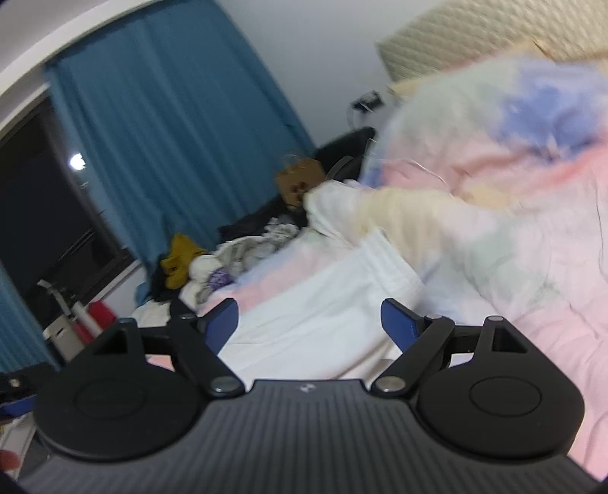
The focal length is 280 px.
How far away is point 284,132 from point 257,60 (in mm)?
591

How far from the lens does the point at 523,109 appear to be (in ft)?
1.318

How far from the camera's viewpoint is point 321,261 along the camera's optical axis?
61.0 centimetres

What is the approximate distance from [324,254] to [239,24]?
2.017 meters

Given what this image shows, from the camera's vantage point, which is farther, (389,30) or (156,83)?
(156,83)

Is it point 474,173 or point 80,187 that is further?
point 80,187

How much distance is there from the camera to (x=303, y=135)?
1.917m

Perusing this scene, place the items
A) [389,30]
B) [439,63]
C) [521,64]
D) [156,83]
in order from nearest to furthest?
[521,64], [439,63], [389,30], [156,83]

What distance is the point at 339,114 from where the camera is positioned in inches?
64.03

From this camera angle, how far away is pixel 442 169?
53.9 centimetres

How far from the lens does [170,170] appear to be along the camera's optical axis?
5.085 feet

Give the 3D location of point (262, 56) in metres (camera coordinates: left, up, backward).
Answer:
(0.342, 1.317, -1.716)

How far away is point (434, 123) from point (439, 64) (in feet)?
1.817

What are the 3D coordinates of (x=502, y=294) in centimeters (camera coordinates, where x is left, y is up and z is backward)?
(-23.1, -6.5, -28.2)

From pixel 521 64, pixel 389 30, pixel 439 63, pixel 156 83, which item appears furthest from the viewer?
pixel 156 83

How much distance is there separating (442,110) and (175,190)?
151.5cm

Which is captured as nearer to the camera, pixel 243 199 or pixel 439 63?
pixel 439 63

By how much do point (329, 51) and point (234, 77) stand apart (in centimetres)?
71.4

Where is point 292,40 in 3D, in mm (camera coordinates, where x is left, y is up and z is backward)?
(113, 1251, -1456)

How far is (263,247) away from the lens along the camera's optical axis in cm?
126.6

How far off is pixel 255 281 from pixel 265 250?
0.597m

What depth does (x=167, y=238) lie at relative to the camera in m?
1.515

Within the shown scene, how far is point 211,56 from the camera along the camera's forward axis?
1585mm
